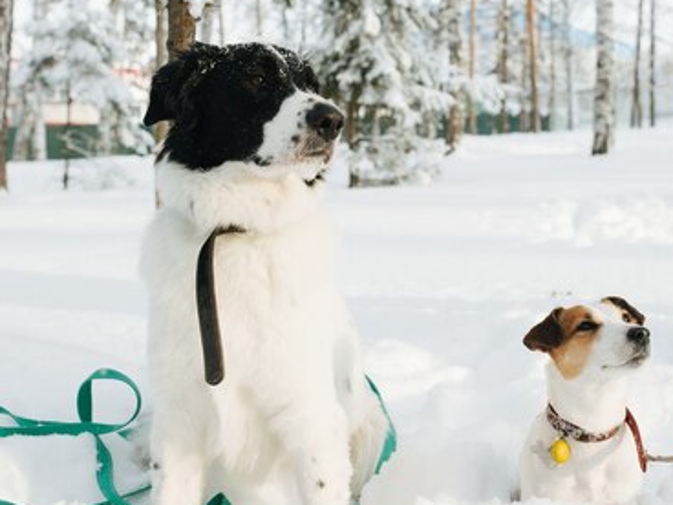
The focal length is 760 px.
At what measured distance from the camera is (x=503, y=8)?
28.8 m

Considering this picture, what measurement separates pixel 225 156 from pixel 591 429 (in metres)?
1.59

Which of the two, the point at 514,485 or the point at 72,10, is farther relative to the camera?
the point at 72,10

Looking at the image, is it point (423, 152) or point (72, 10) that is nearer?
point (423, 152)

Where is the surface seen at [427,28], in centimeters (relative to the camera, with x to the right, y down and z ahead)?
(154, -382, 1267)

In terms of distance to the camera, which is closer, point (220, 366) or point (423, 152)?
point (220, 366)

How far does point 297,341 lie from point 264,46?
1.04 meters

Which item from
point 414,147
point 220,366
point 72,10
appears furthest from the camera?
point 72,10

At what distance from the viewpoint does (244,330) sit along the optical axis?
2431 mm

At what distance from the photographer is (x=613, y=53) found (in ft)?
51.3

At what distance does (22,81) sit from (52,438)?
1660 centimetres

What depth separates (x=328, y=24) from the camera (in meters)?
12.0

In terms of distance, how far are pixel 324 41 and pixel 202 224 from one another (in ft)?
32.7

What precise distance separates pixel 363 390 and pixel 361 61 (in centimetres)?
934

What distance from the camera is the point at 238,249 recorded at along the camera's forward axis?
251 cm

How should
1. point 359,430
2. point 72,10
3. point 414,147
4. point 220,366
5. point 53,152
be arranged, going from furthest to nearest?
point 53,152
point 72,10
point 414,147
point 359,430
point 220,366

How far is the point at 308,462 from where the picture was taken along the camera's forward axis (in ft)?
8.16

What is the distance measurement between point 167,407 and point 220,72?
1.13m

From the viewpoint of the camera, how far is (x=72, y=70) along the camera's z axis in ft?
57.7

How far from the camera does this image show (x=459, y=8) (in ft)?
57.6

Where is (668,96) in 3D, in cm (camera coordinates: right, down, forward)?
(2176, -1024, 4786)

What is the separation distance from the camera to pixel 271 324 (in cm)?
243

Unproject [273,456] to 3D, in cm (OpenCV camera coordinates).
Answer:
(-21, 69, 266)
